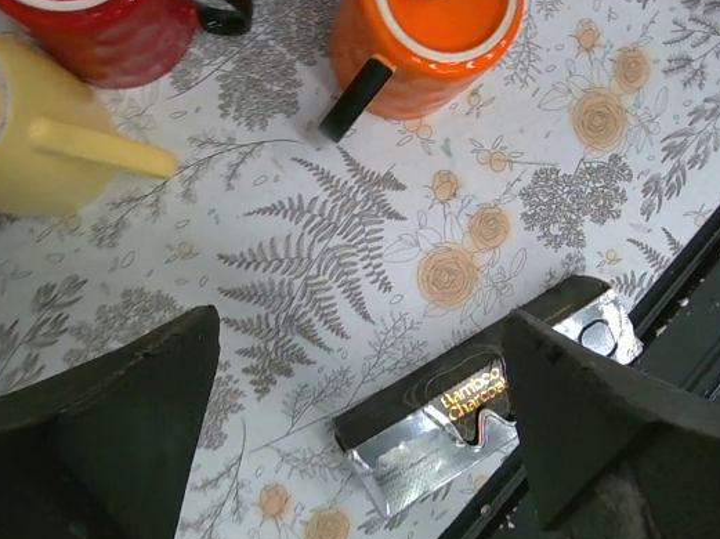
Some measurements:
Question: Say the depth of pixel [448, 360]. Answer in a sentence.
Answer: The camera is 0.334 metres from pixel [448, 360].

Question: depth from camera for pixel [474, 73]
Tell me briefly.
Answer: Somewhere near 0.254 metres.

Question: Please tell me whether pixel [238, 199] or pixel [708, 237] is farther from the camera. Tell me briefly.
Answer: Pixel [708, 237], by depth.

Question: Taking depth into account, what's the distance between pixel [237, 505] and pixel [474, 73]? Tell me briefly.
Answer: Looks like 0.278 metres.

